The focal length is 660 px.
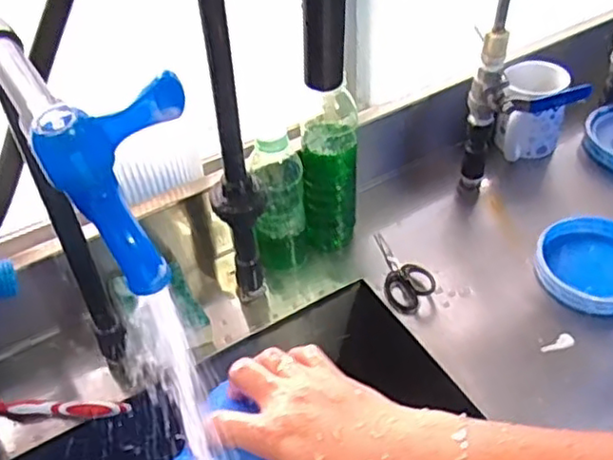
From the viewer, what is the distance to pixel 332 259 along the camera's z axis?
0.757 m

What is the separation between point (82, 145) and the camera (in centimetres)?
27.5

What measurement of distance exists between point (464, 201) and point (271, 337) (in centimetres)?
31.5

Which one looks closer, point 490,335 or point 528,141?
point 490,335

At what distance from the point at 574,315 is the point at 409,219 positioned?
21.3 centimetres

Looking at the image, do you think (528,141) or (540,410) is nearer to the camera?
(540,410)

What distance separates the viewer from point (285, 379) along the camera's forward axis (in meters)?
0.423

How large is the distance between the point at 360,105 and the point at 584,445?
0.599 metres

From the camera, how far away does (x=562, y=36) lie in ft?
2.912

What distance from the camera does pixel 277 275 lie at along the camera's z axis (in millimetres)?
740

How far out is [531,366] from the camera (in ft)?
2.080

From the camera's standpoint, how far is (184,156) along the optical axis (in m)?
0.732

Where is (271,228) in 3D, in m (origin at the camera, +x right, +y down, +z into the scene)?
(-0.037, -0.002, 0.690)

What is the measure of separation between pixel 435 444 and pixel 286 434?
0.088 metres

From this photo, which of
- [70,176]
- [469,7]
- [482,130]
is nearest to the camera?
[70,176]

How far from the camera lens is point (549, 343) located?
651 mm

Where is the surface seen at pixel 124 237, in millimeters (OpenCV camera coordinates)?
(-81, 3, 295)

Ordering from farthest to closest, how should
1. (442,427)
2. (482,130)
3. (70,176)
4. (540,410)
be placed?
(482,130) → (540,410) → (442,427) → (70,176)

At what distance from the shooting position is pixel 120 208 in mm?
294

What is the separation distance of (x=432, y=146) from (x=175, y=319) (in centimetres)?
62.0

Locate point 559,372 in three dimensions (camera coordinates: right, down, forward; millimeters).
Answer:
(245, 138, 635)

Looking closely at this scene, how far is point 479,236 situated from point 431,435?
1.720 feet
